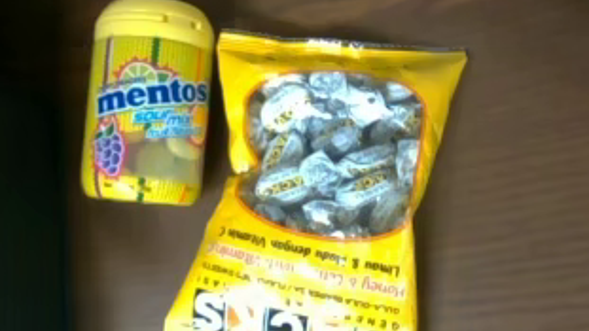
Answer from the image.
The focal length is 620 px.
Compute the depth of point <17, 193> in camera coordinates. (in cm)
I'd estimate 29.6 cm.
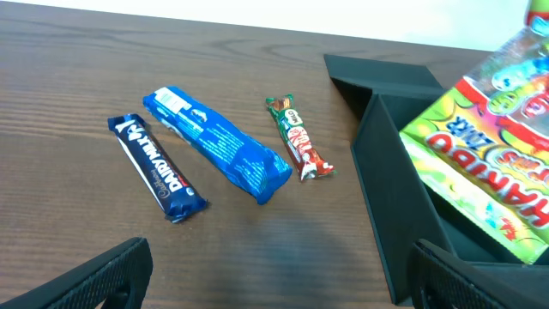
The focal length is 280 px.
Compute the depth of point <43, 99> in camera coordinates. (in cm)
I'd estimate 33.1 cm.
